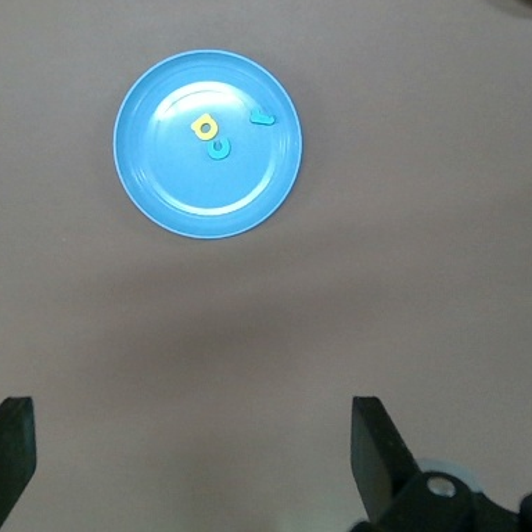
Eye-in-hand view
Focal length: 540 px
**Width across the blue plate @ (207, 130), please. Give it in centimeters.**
19.6 centimeters

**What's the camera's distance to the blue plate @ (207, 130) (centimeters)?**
57.5 centimeters

